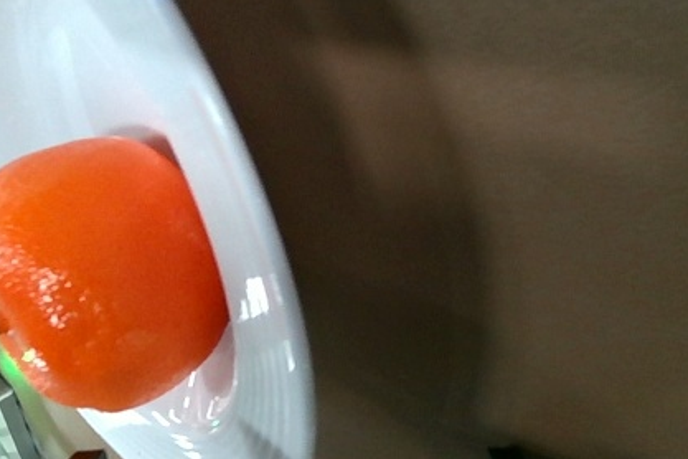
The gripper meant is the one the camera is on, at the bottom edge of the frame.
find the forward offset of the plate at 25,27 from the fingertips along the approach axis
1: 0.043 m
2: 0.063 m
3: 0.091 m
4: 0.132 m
1
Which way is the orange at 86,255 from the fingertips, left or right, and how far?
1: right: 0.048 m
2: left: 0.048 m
2
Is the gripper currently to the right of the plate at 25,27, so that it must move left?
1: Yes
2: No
1
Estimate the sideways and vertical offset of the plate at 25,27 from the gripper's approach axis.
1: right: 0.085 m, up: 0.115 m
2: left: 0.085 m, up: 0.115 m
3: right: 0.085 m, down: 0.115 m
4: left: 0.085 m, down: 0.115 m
2
